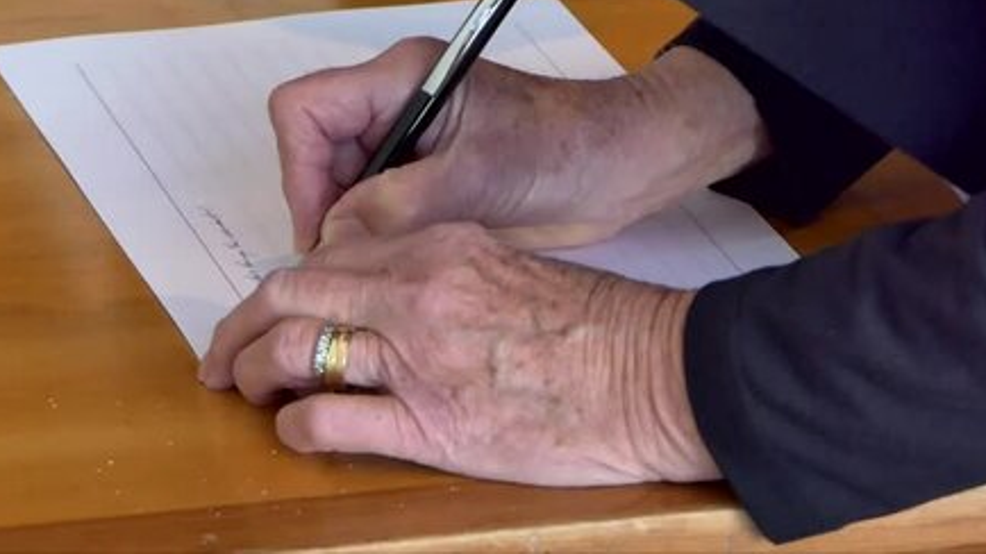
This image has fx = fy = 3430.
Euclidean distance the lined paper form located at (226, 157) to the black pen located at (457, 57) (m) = 0.10
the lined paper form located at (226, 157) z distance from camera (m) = 1.17
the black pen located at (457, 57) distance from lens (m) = 1.13
